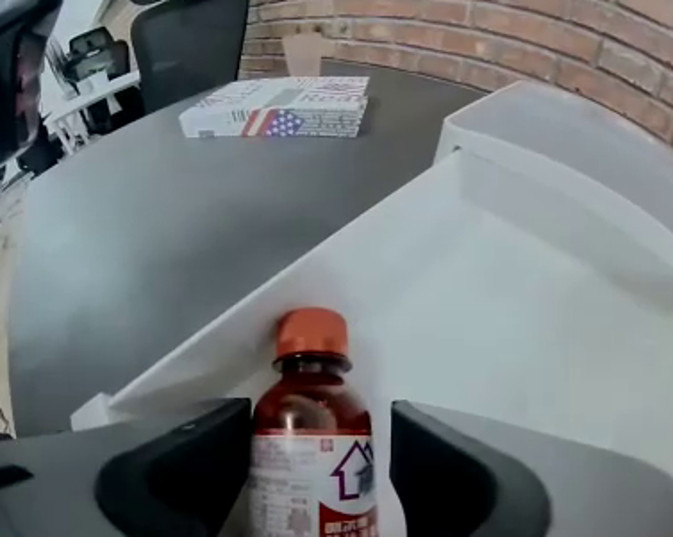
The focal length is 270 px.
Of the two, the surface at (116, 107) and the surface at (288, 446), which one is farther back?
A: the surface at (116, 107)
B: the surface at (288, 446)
A
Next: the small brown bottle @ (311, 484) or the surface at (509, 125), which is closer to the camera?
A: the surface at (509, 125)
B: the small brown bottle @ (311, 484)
B
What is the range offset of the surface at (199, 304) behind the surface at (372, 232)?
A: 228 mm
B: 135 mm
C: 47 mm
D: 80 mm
C
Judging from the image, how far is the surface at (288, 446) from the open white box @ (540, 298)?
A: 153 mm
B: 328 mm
A
